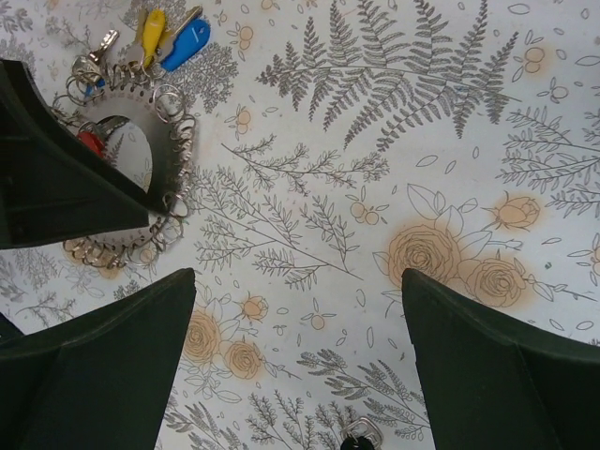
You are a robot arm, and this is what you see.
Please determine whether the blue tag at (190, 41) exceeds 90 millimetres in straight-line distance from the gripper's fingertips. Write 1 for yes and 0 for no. 1
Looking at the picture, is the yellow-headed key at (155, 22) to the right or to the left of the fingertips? left
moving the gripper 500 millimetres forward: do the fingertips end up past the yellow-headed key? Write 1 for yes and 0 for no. 1
